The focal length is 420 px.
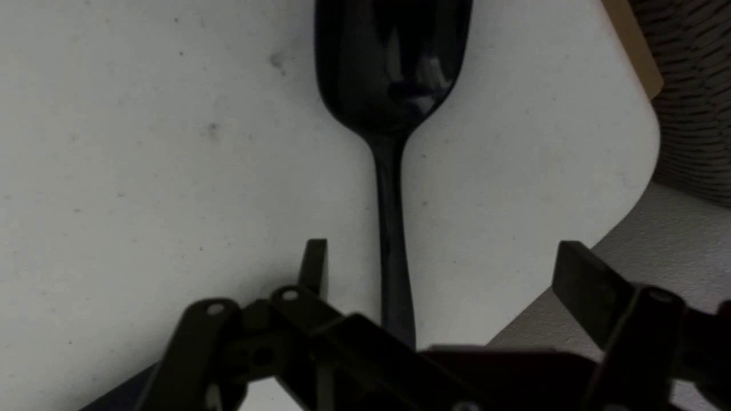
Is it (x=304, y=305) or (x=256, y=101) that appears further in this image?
(x=256, y=101)

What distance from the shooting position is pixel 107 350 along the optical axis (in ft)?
0.574

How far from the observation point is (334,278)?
0.630ft

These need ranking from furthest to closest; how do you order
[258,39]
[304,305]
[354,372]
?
[258,39]
[304,305]
[354,372]

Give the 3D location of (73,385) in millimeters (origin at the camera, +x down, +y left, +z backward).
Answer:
(75, 124, -178)

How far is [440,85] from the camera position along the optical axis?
13.7 centimetres

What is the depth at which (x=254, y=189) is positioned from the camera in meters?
0.162

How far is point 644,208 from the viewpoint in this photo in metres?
0.425

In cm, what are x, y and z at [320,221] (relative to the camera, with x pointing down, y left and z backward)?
(0.6, 1.9, -17.6)

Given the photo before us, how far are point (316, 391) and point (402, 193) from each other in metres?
0.100

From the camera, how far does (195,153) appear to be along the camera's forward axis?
0.149 m

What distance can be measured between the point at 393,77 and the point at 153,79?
77 mm

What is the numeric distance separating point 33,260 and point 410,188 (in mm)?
144

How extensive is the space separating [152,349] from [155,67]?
0.389 feet

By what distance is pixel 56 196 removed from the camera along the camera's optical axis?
142 millimetres

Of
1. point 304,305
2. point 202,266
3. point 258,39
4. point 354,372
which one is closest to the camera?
point 354,372

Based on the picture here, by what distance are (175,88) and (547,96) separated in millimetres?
148

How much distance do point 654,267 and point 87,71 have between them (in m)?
0.459

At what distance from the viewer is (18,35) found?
12.0 cm

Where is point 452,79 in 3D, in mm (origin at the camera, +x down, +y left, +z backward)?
(-43, -28, -139)

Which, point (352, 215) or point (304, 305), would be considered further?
point (352, 215)

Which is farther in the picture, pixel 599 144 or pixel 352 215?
pixel 599 144

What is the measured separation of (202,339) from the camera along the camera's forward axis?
9.6cm
